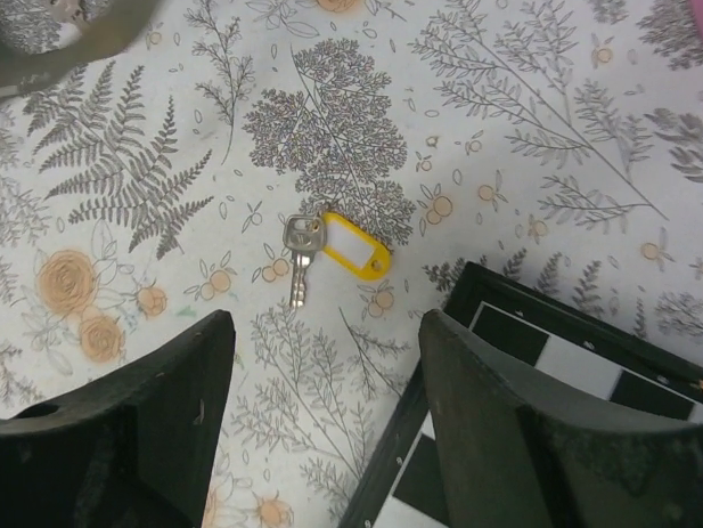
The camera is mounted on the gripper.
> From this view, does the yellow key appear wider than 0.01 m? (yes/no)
Yes
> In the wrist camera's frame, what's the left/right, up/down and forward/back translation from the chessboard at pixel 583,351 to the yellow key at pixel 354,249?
Left 0.108 m, up 0.050 m, forward 0.038 m
